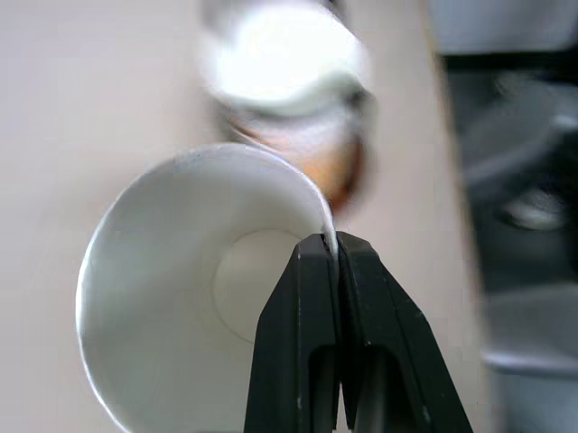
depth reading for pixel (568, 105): 34.7cm
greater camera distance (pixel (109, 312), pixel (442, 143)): Pixel (442, 143)
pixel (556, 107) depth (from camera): 35.1cm
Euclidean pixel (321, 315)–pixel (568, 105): 41.3cm
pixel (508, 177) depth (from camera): 41.6cm
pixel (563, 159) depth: 35.8cm
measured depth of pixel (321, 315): 6.3cm
